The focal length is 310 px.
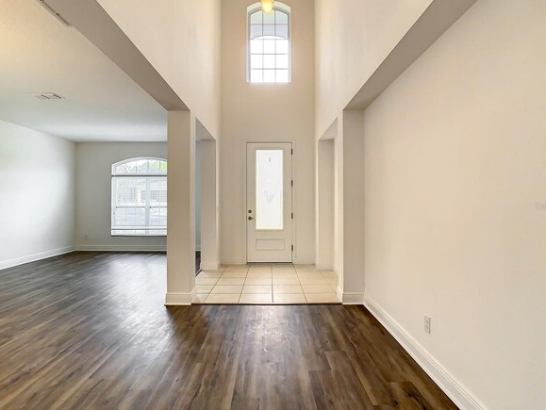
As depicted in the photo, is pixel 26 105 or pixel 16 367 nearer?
pixel 16 367

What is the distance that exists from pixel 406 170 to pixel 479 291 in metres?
1.14

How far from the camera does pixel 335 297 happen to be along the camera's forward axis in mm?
3817

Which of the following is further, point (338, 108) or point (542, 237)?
point (338, 108)

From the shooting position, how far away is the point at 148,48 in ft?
7.62

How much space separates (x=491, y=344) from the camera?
1588 millimetres

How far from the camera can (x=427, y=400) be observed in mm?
1869

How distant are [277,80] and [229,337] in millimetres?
4992

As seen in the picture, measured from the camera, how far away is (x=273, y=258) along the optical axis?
591 centimetres

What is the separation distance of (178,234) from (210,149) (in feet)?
7.56

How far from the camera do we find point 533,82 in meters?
1.36

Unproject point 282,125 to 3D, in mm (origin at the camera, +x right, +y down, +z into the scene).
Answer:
(175, -1514, 5861)

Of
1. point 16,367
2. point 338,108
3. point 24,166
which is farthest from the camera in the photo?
point 24,166

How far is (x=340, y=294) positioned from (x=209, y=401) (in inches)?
85.3

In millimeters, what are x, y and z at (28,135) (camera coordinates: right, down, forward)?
(-5092, -1454, 6311)

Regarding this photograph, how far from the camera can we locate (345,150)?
11.8 ft

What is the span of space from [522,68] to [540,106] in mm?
220

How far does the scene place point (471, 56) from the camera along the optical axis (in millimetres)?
1746

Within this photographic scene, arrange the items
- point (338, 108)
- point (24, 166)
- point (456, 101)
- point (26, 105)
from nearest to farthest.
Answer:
1. point (456, 101)
2. point (338, 108)
3. point (26, 105)
4. point (24, 166)

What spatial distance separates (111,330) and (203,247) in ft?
8.72

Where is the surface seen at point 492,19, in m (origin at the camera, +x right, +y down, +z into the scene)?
(1.12, -0.95, 1.59)

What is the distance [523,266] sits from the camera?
1403mm
